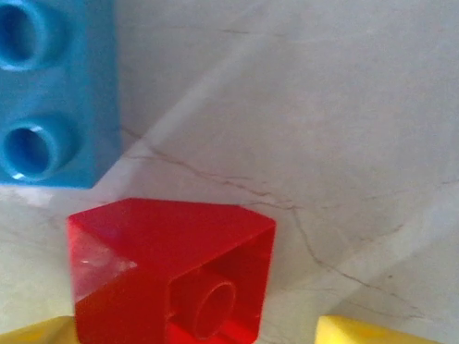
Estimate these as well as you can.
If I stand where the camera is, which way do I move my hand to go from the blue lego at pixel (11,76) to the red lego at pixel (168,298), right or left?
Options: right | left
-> right
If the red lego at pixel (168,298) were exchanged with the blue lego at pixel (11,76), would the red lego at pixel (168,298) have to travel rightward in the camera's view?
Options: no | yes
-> no
